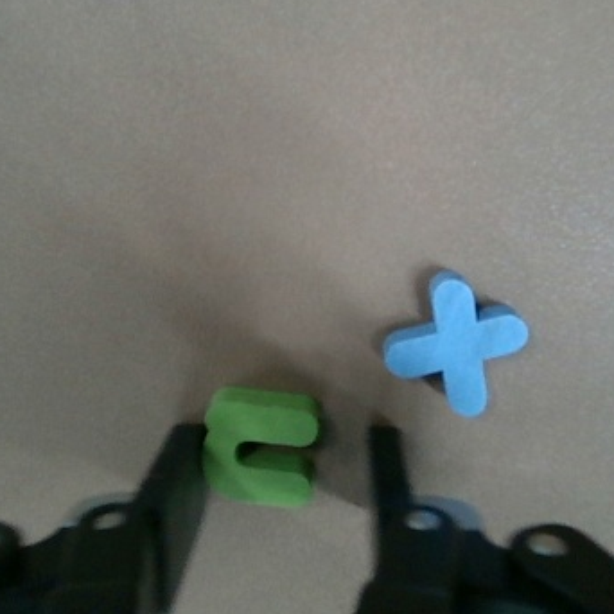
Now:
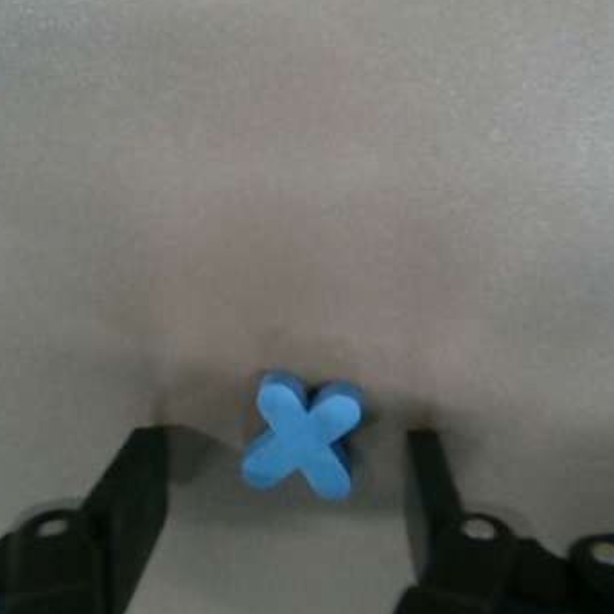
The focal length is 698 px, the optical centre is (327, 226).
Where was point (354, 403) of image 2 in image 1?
[525, 328]
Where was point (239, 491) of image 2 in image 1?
[362, 374]
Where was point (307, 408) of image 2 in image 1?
[476, 316]
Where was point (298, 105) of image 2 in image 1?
[598, 21]
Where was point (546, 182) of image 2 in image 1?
out of view
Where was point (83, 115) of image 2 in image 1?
out of view
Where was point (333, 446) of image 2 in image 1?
[483, 363]
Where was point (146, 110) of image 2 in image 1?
out of view
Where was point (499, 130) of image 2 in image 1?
out of view
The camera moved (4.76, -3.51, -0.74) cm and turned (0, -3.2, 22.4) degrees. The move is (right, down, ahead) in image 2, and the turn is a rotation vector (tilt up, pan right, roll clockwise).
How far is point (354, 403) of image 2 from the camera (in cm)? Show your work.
In image 1: (525, 328)
Lens distortion: small
Corrected for the turn = (525, 328) rotated by (0, 3.2, -22.4) degrees = (591, 238)
Parallax in x = 591 - 354 = 237 px
Pixels from centre = 591 - 327 = 264 px
Depth = (focal length * move right - pixels from centre * move ahead) / parallax = (698 * 4.76 - 264 * (-0.74)) / 237 = (3322.48 - (-195.36)) / 237 = 3517.84 / 237 = 14.8 cm
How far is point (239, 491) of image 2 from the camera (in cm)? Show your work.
In image 1: (362, 374)
Lens distortion: small
Corrected for the turn = (362, 374) rotated by (0, 3.2, -22.4) degrees = (454, 343)
Parallax in x = 454 - 239 = 215 px
Pixels from centre = 454 - 327 = 127 px
Depth = (focal length * move right - pixels from centre * move ahead) / parallax = (698 * 4.76 - 127 * (-0.74)) / 215 = (3322.48 - (-93.98)) / 215 = 3416.46 / 215 = 15.9 cm
